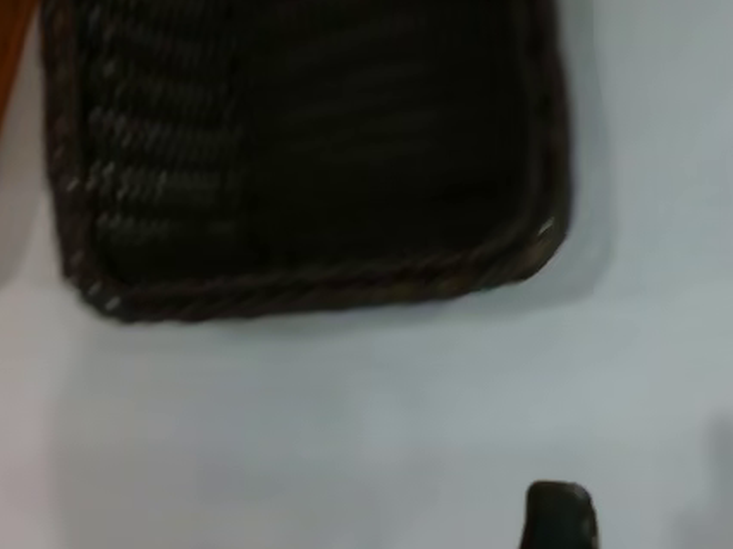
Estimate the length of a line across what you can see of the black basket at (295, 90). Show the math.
True span ≈ 20.5 cm
Edges: (45, 87), (563, 74)
Apparent span = √((563 − 45)² + (87 − 74)²) = 518 px
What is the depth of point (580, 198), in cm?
45.7
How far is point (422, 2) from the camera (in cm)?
48.1
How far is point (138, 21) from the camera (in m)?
0.453
